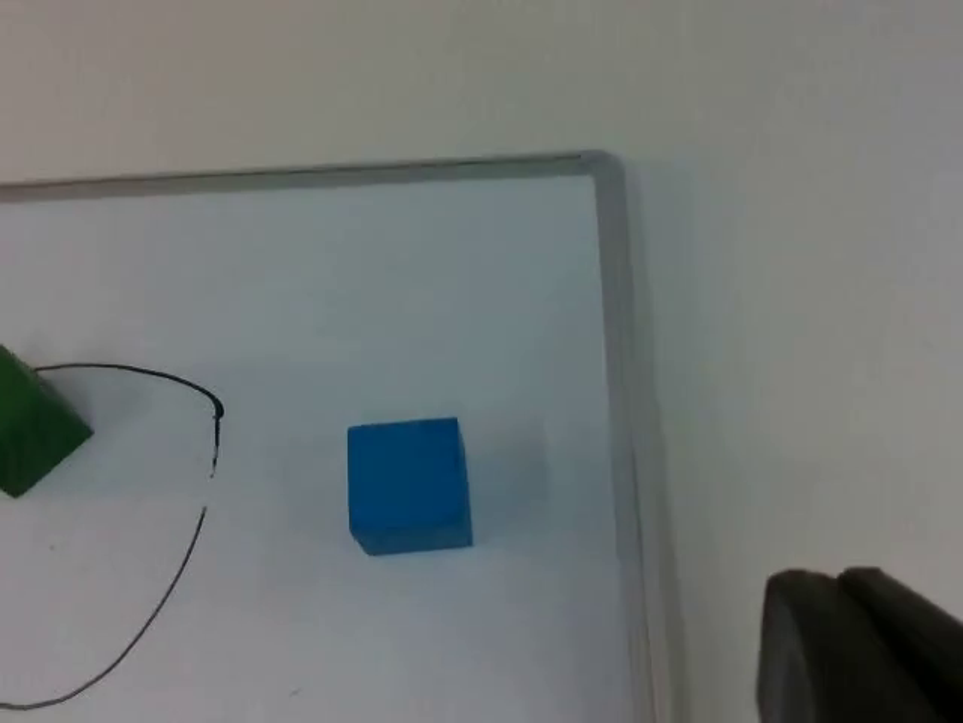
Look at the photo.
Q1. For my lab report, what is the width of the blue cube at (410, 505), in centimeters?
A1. ~5 centimeters

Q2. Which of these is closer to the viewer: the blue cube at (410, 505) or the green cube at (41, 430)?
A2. the blue cube

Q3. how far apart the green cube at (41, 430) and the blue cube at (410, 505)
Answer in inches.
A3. ~8 inches

